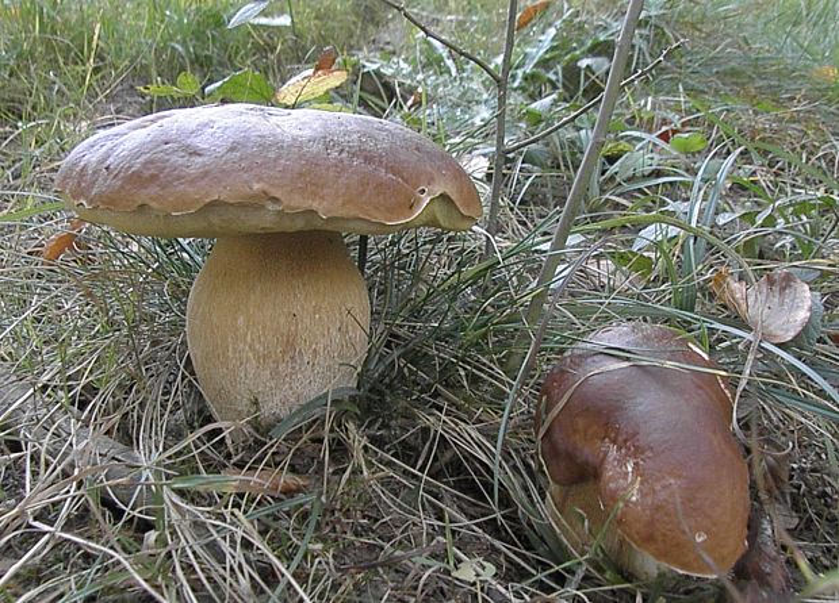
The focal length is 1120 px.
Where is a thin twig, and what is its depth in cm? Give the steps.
Pixel: (593, 102)
Edge pixels: (508, 152), (684, 43)
Size in the image = sqrt((684 - 508)^2 + (152 - 43)^2) = 207 px
Physical size: about 9.7 cm
Distance from the camera = focal length * physical size / size in the image = 1120 * 9.7 / 207 = 52.5 cm
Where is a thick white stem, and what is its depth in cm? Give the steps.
Pixel: (276, 323)
Edge pixels: (214, 413), (338, 234)
Size in the image = sqrt((338 - 214)^2 + (413 - 234)^2) = 218 px
Physical size: about 9.5 cm
Distance from the camera = focal length * physical size / size in the image = 1120 * 9.5 / 218 = 48.8 cm
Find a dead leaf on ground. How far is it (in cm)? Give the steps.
Pixel: (767, 303)
Edge pixels: (711, 284), (809, 317)
Size in the image = sqrt((809 - 711)^2 + (317 - 284)^2) = 103 px
Physical size: about 4.6 cm
Distance from the camera = focal length * physical size / size in the image = 1120 * 4.6 / 103 = 50.0 cm
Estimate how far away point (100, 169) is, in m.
0.43
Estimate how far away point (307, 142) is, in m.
0.42
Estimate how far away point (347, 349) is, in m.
0.50
